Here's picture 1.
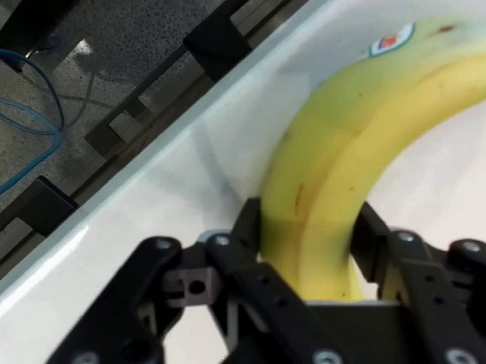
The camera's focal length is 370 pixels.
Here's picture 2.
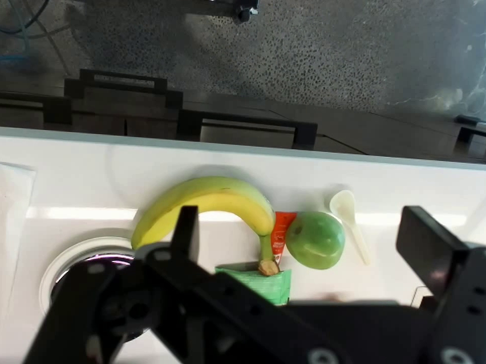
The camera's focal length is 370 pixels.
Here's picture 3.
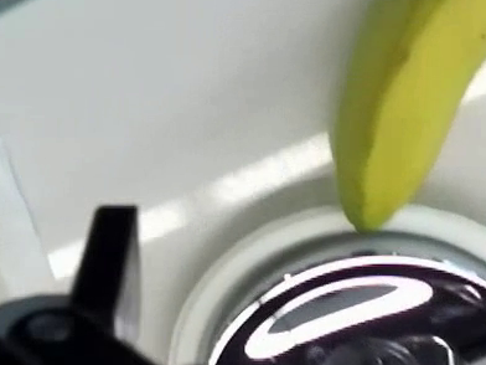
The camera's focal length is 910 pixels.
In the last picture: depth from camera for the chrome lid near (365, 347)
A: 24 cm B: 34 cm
B: 34 cm
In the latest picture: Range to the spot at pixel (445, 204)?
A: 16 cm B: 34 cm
B: 34 cm
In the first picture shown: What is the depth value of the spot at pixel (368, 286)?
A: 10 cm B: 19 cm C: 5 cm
B: 19 cm
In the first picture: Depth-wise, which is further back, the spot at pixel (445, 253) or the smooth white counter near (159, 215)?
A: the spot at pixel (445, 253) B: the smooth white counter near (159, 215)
B: the smooth white counter near (159, 215)
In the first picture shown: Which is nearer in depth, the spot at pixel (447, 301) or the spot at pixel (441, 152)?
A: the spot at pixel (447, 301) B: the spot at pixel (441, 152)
A: the spot at pixel (447, 301)
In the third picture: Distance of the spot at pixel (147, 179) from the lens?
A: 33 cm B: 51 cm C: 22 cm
A: 33 cm
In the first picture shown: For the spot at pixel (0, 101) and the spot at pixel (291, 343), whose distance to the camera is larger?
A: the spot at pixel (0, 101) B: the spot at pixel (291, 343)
A: the spot at pixel (0, 101)
